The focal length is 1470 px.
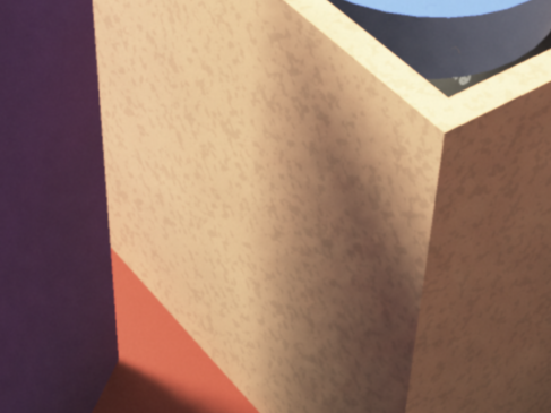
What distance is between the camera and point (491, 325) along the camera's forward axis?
1.319ft

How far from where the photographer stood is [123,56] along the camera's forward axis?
46.1cm

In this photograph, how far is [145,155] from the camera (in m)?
0.479

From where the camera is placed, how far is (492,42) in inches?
16.91

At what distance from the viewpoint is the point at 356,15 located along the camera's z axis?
1.376 ft

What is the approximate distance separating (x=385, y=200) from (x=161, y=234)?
146mm

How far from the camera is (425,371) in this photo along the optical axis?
394mm

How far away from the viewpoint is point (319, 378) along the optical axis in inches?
17.23

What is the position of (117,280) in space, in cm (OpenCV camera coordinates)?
(-5.7, 2.6, 52.8)

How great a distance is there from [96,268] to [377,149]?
0.130 meters

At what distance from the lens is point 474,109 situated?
0.337 metres

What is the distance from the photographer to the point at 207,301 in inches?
19.10

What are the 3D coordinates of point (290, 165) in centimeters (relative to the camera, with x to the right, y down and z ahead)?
(0.4, -1.1, 39.9)

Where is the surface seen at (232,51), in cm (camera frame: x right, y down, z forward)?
(-1.2, -4.2, 40.0)

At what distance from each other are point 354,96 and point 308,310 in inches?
3.53
